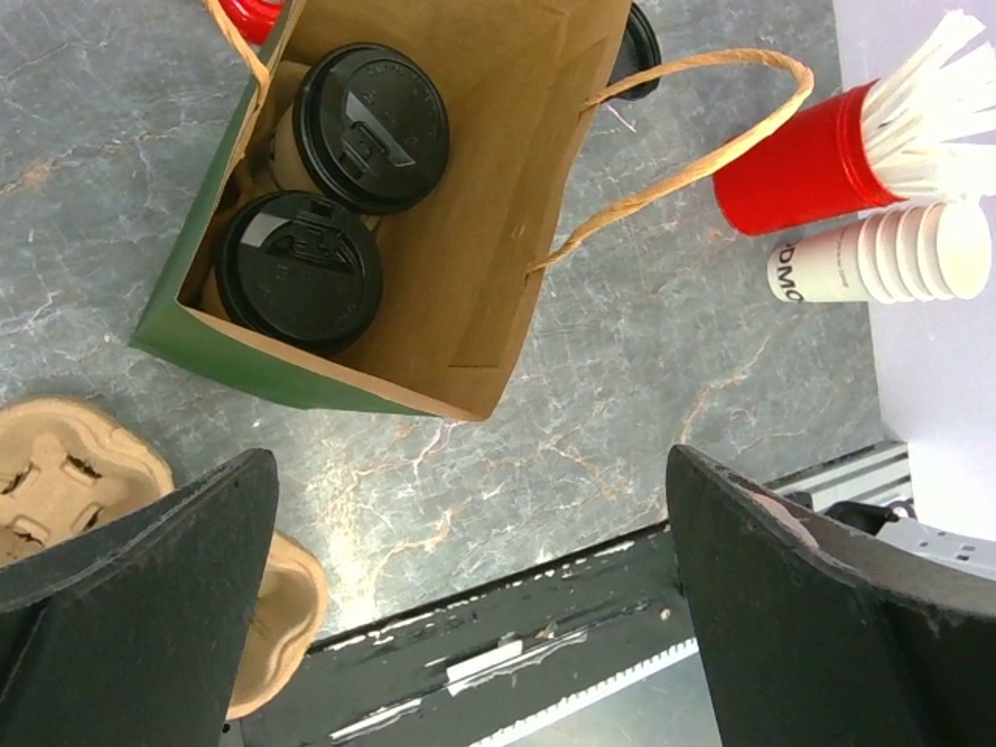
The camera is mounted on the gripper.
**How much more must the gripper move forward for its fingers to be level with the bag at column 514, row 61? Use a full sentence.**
The gripper's remaining advance to be level with the bag at column 514, row 61 is 27 centimeters.

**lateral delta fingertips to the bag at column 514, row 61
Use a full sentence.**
The left-right offset of the bag at column 514, row 61 with respect to the end effector is 2 centimeters to the right.

